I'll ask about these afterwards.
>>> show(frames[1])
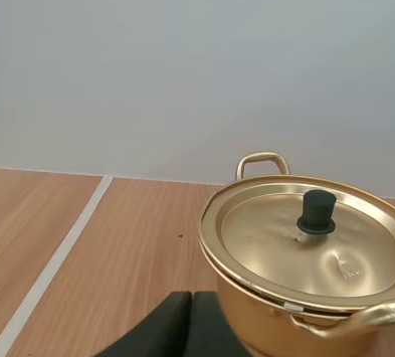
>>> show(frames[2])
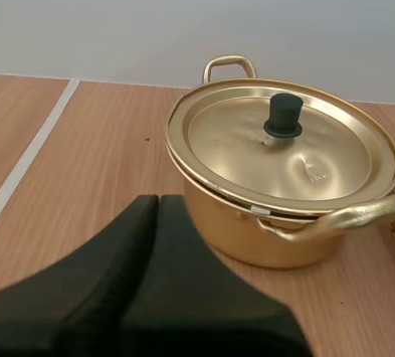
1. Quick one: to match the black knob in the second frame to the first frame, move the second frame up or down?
Down
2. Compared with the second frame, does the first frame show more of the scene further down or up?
Up
